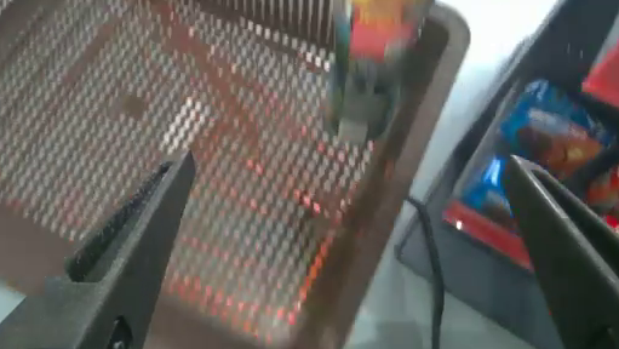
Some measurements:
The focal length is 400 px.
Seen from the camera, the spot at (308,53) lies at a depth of 16.3 in.
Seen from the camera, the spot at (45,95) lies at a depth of 16.0 in.
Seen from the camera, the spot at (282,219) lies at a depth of 14.2 in.
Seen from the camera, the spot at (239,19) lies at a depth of 17.0 in.
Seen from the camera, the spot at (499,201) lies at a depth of 22.7 in.
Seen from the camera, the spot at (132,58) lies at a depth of 16.5 in.
